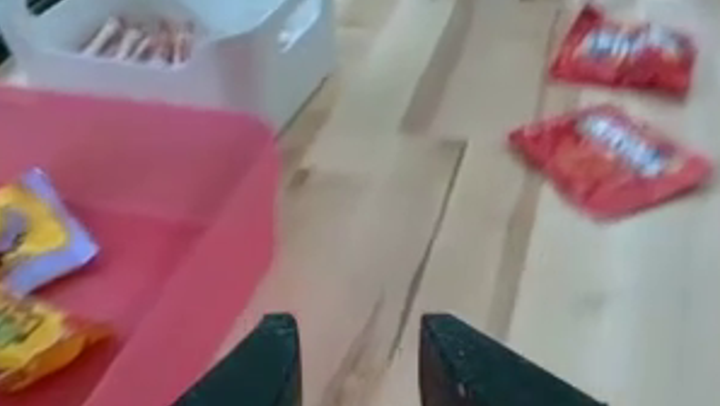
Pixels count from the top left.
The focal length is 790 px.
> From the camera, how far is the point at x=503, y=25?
The point at x=503, y=25 sits about 56.1 centimeters away.
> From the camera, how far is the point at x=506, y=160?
The point at x=506, y=160 sits about 43.9 centimeters away.
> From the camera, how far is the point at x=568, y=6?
The point at x=568, y=6 sits about 57.7 centimeters away.
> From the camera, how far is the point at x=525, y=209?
The point at x=525, y=209 sits about 40.6 centimeters away.
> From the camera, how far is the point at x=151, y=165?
The point at x=151, y=165 sits about 40.1 centimeters away.
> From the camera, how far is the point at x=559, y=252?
The point at x=559, y=252 sits about 38.0 centimeters away.
